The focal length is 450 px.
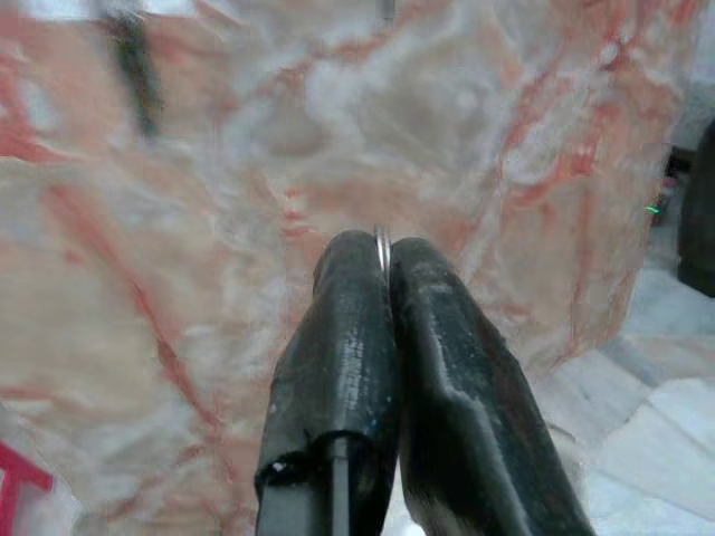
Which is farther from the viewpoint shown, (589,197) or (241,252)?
(589,197)

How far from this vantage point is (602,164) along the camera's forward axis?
2.004 feet

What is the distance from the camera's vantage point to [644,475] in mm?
863

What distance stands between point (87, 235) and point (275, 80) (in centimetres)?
19.7

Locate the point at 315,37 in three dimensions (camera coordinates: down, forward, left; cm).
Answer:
(-18.4, 37.1, 3.5)

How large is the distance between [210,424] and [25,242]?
0.267 metres

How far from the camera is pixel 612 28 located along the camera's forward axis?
516mm

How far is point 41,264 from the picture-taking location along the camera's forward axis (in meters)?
0.352

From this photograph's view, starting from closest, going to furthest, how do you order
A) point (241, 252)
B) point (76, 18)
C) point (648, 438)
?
1. point (76, 18)
2. point (241, 252)
3. point (648, 438)

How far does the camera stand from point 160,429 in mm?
469

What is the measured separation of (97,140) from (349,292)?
0.341 metres

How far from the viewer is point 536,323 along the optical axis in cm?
71.1

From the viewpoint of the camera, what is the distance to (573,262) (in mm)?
684

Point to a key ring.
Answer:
(381,242)

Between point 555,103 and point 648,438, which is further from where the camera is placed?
point 648,438

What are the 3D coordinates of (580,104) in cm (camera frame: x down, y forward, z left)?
(-18.9, 54.2, -27.1)

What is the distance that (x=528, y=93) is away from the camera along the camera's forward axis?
1.635 ft

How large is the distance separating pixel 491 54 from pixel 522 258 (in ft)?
0.919
